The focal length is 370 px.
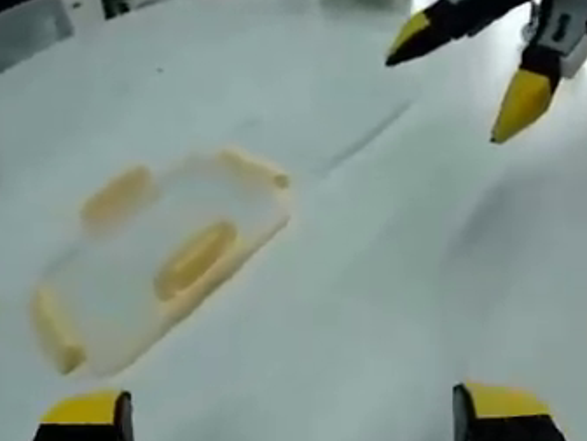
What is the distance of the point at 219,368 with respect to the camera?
17.9 cm

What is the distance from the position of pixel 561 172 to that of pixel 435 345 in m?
0.233

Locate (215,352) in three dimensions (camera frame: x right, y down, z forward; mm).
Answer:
(-41, 70, 186)

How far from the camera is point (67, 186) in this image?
29.3 centimetres

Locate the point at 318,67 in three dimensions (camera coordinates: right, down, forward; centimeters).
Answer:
(3.2, -19.4, 44.3)

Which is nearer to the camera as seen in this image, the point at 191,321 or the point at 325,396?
the point at 325,396

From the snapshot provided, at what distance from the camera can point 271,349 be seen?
0.614ft

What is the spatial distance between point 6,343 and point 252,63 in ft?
1.393

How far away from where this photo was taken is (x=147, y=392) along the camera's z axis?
0.168 meters

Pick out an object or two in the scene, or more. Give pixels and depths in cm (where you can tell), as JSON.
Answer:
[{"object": "white table", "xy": [371, 326], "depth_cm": 19.4}, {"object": "food container", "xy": [156, 261]}]

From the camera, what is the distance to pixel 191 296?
7.86 inches

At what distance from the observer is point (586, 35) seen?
15.4 cm

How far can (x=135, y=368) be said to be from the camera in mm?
178

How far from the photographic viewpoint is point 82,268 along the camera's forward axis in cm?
22.6

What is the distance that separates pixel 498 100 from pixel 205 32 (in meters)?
0.506

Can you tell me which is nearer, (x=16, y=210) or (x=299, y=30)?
(x=16, y=210)

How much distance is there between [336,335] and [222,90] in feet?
1.041

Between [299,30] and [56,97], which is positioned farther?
[299,30]
